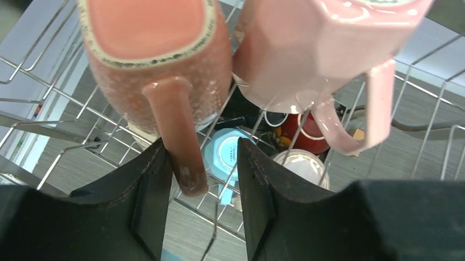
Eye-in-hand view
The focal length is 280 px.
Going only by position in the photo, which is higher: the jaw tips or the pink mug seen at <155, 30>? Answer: the pink mug seen at <155, 30>
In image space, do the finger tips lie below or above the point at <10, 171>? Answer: above
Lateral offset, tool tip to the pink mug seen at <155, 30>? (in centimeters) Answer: left by 1.7 cm
